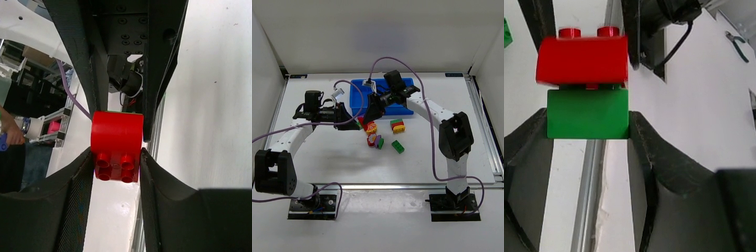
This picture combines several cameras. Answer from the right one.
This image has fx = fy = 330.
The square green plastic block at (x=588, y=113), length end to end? Roughly 3.1 centimetres.
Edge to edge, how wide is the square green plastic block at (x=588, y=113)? Roughly 1.8 centimetres.
